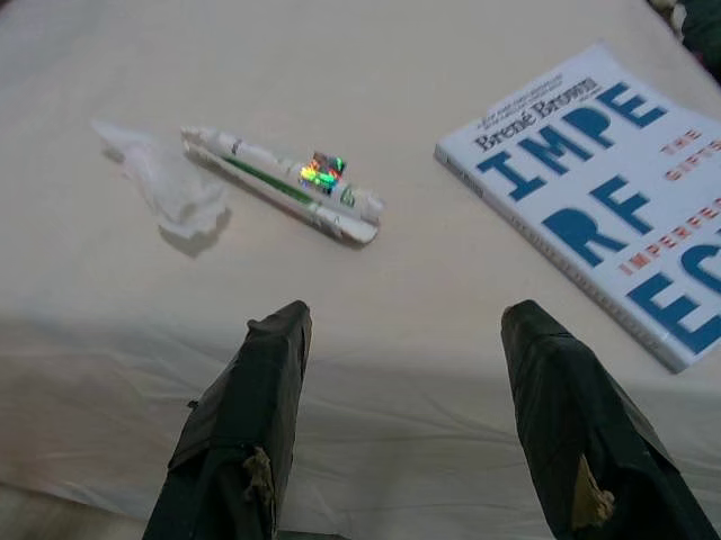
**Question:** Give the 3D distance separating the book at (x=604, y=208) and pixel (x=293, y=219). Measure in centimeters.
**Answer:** 17.9 centimeters

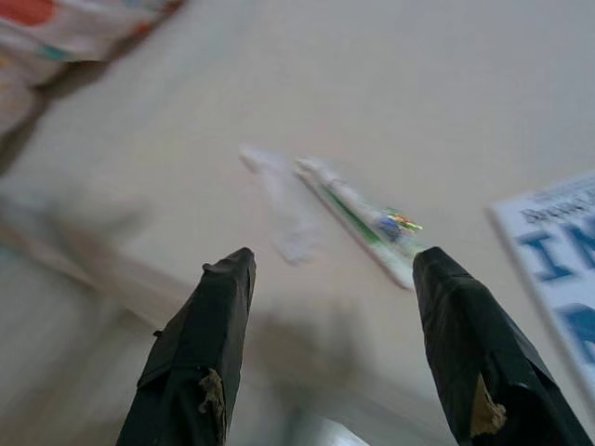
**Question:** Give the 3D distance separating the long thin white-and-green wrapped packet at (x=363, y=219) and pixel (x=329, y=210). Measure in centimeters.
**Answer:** 3.0 centimeters

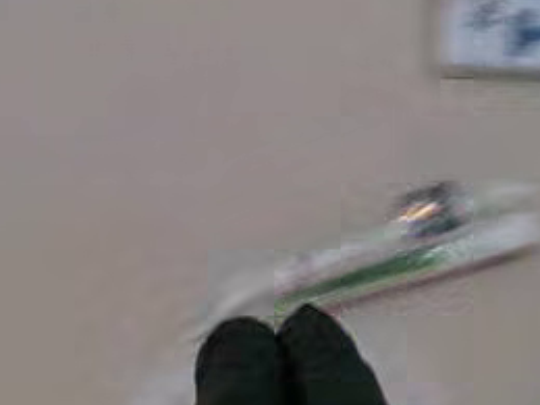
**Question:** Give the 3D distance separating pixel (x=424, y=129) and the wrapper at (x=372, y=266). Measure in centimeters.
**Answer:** 7.5 centimeters

